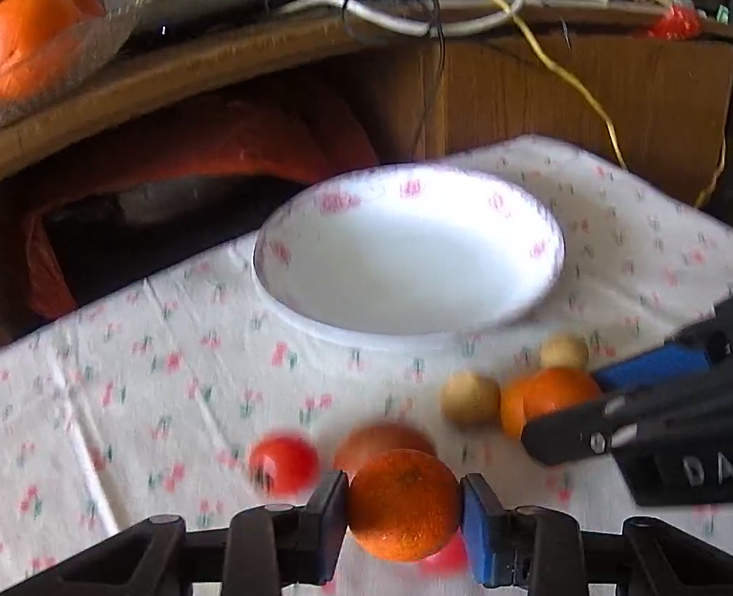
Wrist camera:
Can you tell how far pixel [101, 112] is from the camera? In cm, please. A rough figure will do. 29 cm.
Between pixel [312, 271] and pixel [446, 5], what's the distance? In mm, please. 253 mm.
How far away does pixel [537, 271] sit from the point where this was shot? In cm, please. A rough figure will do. 29 cm.
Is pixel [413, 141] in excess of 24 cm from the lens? Yep.
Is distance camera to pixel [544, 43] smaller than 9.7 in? Nope.
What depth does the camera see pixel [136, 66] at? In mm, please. 322 mm.
